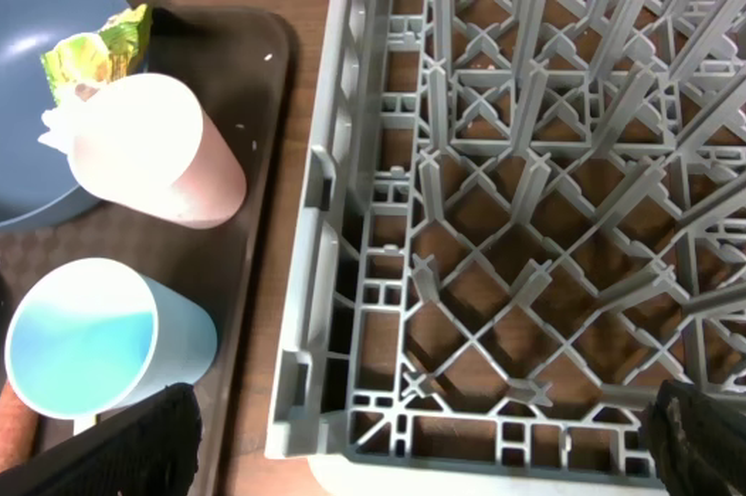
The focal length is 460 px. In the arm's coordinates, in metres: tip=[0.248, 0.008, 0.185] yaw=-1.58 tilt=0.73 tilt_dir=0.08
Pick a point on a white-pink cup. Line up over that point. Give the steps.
White-pink cup: at (152, 158)
Where the gripper would land: (443, 405)
Error right in the picture: about -0.169 m
Error up in the picture: about 0.139 m
Picture right, in the arm's axes = (cos(yaw), sin(yaw)) = (cos(-1.58), sin(-1.58)) = (-0.009, -1.000)
Picture up, in the arm's axes = (-sin(yaw), cos(yaw)) = (1.000, -0.009)
Move = error right * picture right + error up * picture up = -0.169 * (-0.009, -1.000) + 0.139 * (1.000, -0.009) = (0.141, 0.168) m
New position = tip + move = (0.248, 0.008) + (0.141, 0.168) = (0.389, 0.176) m
Distance to move = sqrt(0.141^2 + 0.168^2) = 0.219 m
Already lined up (within 0.02 m)? 0.219 >= 0.02, so no
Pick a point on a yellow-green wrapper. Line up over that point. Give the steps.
Yellow-green wrapper: at (91, 63)
Where the gripper would land: (443, 405)
Error right in the picture: about -0.246 m
Error up in the picture: about 0.230 m
Picture right, in the arm's axes = (cos(yaw), sin(yaw)) = (cos(-1.58), sin(-1.58)) = (-0.009, -1.000)
Picture up, in the arm's axes = (-sin(yaw), cos(yaw)) = (1.000, -0.009)
Move = error right * picture right + error up * picture up = -0.246 * (-0.009, -1.000) + 0.230 * (1.000, -0.009) = (0.232, 0.244) m
New position = tip + move = (0.248, 0.008) + (0.232, 0.244) = (0.480, 0.252) m
Distance to move = sqrt(0.232^2 + 0.244^2) = 0.337 m
Already lined up (within 0.02 m)? 0.337 >= 0.02, so no
